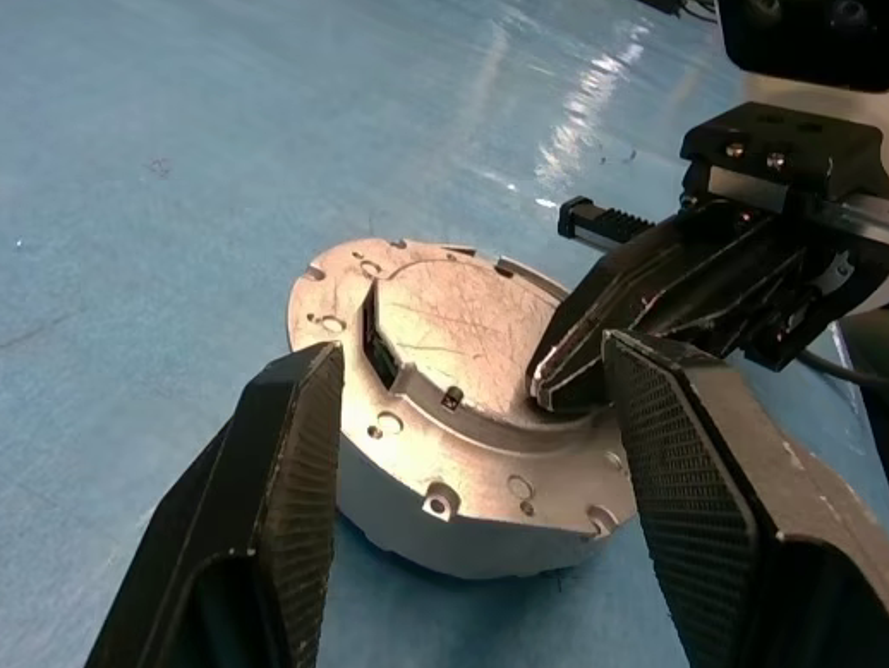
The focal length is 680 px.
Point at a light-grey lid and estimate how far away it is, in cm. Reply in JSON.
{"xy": [453, 320], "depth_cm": 15.5}
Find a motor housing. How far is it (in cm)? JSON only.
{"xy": [436, 500], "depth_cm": 12.7}
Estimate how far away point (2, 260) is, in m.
0.185
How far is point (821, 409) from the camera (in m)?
0.266
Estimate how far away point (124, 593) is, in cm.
6.1
